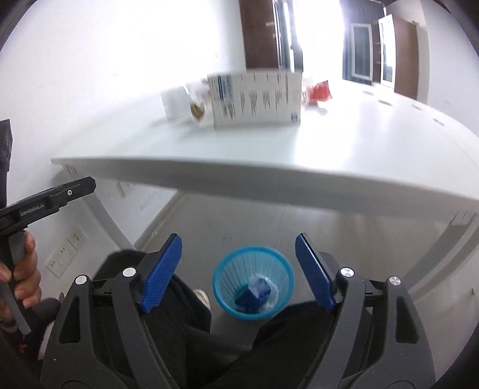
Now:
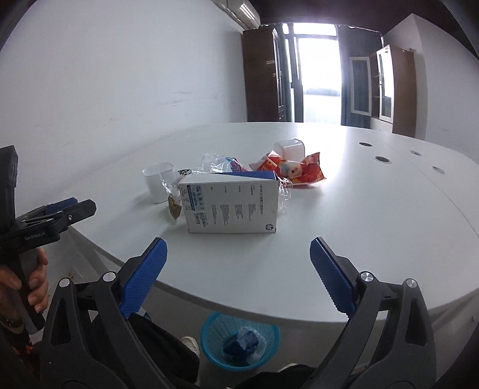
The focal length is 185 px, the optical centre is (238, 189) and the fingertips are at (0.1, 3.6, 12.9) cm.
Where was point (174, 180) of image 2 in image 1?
[196, 89]
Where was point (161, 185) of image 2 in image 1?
[183, 94]
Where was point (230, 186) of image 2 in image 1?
[259, 75]
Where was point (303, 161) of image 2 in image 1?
[314, 86]
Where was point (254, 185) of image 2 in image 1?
[279, 74]
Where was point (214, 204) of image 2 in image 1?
[242, 91]
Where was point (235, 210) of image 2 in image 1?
[262, 97]
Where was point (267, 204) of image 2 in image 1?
[292, 94]
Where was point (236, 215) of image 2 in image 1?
[263, 102]
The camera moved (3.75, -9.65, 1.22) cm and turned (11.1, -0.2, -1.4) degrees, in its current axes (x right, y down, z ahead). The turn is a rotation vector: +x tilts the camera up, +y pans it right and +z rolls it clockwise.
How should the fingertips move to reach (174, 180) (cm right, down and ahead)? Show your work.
In image 1: (196, 89)
Lens distortion: too large to triangulate
Estimated depth ≈ 26.3 cm
Right of the camera ≈ -9.5 cm
Down from the camera ≈ -1.4 cm
Offset = (right, down, depth) - fingertips = (-9.5, -1.4, 26.3) - (0.1, 3.6, 12.9) = (-9.6, -5.0, 13.4) cm
If I closed now, would that point be between the fingertips? no
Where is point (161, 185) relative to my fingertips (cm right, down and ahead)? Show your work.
In image 1: (183, 94)
Lens distortion: too large to triangulate
Estimated depth ≈ 29.7 cm
Right of the camera ≈ -13.1 cm
Down from the camera ≈ -0.7 cm
Offset = (right, down, depth) - fingertips = (-13.1, -0.7, 29.7) - (0.1, 3.6, 12.9) = (-13.2, -4.3, 16.8) cm
If I closed now, would that point be between the fingertips? no
